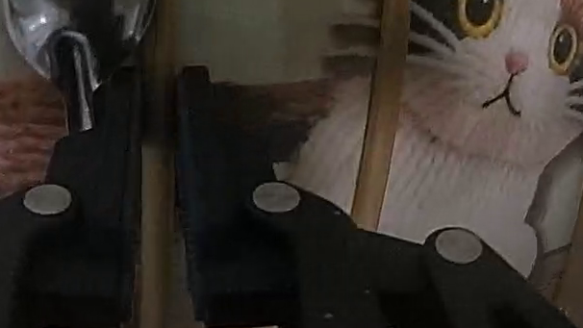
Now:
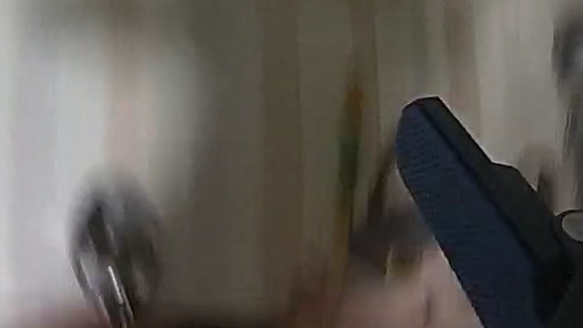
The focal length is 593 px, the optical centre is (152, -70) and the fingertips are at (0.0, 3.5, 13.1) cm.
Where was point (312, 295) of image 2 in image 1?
[359, 55]
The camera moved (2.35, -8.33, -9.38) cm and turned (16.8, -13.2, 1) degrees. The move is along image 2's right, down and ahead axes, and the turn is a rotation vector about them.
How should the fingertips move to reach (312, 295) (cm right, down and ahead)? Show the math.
Match in image 1: (359, 55)
Lens distortion: significant, but it mostly cancels in the depth
With the camera's turn undone = (359, 55) rotated by (-16.8, 13.2, -1) degrees = (574, 281)
Disparity in x = 574 - 312 = 262 px
Pixels from centre = 574 - 152 = 422 px
Depth = (focal length * move right - pixels from centre * move ahead) / disparity = (593 * 2.35 - 422 * (-9.38)) / 262 = (1393.55 - (-3958.36)) / 262 = 5351.91 / 262 = 20.4 cm
Right of the camera: about 6.6 cm
Down from the camera: about 15.0 cm
Offset = (right, down, depth) - fingertips = (6.6, 15.0, 20.4) - (0.0, 3.5, 13.1) = (6.6, 11.5, 7.3) cm
Would closing now pinch that exact spot? no
